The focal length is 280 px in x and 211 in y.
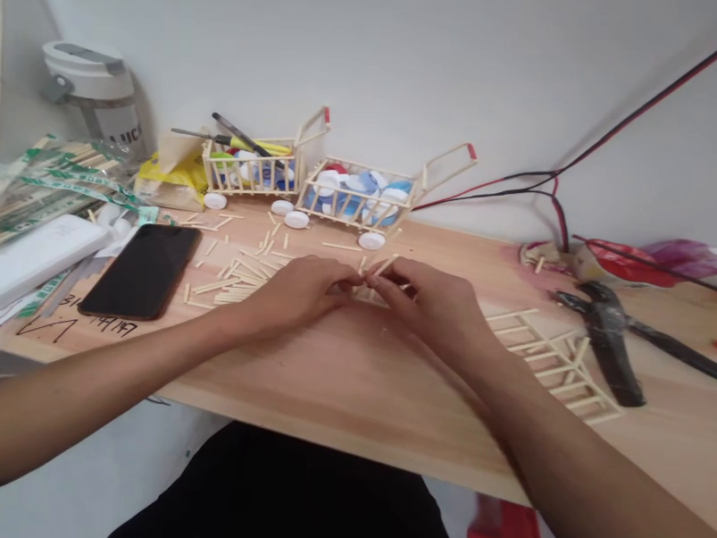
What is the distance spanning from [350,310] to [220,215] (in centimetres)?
23.9

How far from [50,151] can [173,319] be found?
29.6 centimetres

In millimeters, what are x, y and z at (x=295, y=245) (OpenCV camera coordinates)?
(-82, -40, 361)

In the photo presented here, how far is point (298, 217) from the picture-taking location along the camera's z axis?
362mm

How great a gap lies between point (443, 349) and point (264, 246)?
236mm

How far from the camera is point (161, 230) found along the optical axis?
303 millimetres

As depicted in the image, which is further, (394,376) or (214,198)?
(214,198)

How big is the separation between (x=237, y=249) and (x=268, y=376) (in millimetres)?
192

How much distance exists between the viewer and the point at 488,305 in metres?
0.394

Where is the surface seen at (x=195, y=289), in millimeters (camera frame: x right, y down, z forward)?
(-173, 30, 272)

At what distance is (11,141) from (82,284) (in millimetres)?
235

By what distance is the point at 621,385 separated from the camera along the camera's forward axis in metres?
0.360

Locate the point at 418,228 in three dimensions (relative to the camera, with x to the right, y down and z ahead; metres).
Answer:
(0.085, -0.082, 0.470)

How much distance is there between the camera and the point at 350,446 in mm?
231

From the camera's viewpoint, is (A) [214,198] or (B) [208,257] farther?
(A) [214,198]

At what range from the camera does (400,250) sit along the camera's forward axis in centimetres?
42.2

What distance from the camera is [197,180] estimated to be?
35.3cm

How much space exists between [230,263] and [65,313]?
174 mm

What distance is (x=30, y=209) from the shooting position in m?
0.217

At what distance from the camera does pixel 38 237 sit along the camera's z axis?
212 mm
